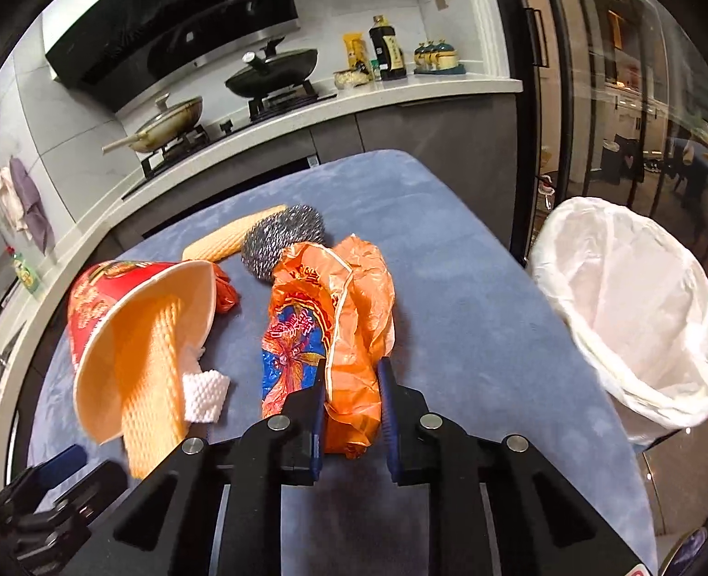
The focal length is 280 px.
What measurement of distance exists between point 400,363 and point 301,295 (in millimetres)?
71

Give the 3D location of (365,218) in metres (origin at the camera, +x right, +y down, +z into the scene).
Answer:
(0.012, -0.070, 0.282)

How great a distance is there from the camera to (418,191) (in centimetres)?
30.0

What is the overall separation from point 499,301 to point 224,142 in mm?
706

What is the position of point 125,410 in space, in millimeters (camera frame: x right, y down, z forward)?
(-163, 85, 139)

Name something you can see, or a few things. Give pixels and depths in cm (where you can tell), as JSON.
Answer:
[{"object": "glass door", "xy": [628, 104]}, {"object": "orange snack wrapper", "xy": [334, 311]}, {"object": "white liner", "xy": [628, 320]}, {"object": "steel wool scourer", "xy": [279, 237], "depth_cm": 23.0}, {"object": "white tissue", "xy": [203, 395], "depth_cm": 14.7}]

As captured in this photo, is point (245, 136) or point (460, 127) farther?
point (460, 127)

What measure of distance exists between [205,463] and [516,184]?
1.071m

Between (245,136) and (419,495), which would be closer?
(419,495)

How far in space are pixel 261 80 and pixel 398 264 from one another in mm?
793

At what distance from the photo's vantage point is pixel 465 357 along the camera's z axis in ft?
0.511

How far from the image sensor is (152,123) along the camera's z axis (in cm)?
62.8

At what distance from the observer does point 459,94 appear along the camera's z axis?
0.604 m

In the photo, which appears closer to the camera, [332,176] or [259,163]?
[332,176]

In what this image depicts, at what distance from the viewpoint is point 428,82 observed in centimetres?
59.8

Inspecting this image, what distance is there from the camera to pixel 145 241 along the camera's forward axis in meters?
0.441

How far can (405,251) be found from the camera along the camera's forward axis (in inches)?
9.17

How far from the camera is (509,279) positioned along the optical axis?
0.188m
